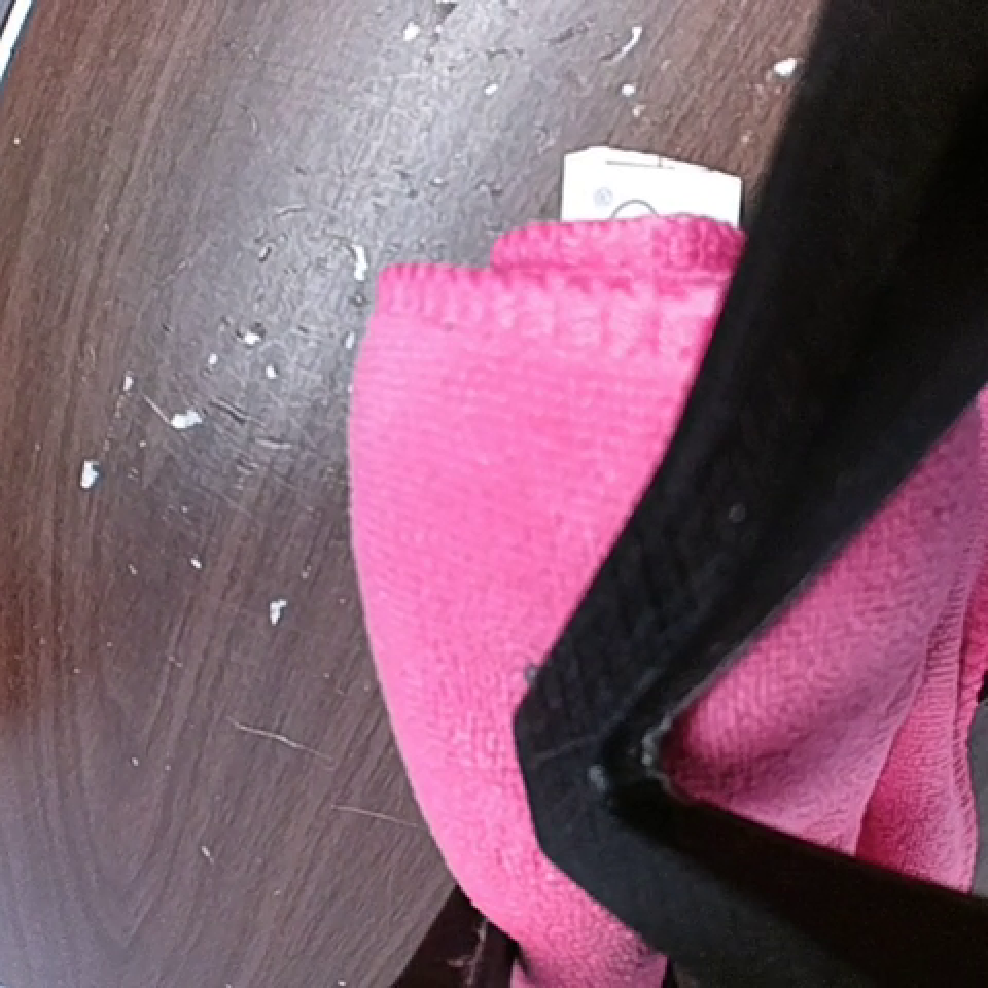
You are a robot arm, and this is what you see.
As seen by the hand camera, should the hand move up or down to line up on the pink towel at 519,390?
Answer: up
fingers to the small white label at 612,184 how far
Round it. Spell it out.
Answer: ten centimetres
